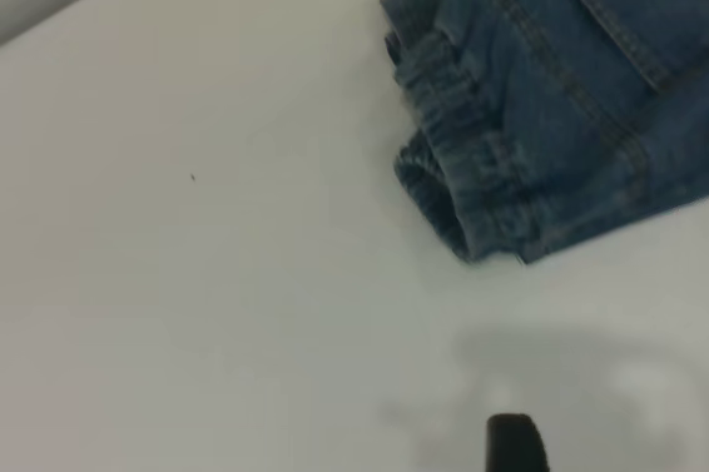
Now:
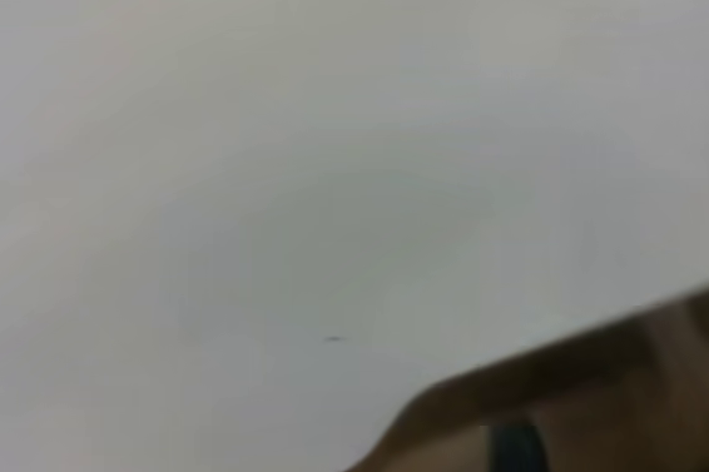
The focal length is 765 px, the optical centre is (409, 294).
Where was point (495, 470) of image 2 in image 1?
on the gripper
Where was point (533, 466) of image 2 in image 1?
on the gripper
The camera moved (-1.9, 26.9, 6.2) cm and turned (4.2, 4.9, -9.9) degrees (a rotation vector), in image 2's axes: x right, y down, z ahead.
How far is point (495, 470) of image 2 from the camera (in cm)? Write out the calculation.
Same point in image 1: it moves with the camera, so can't triangulate
Depth by eye ~ 10.7 cm
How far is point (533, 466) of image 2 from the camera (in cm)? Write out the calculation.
Same point in image 1: it moves with the camera, so can't triangulate
Depth by eye ~ 10.7 cm
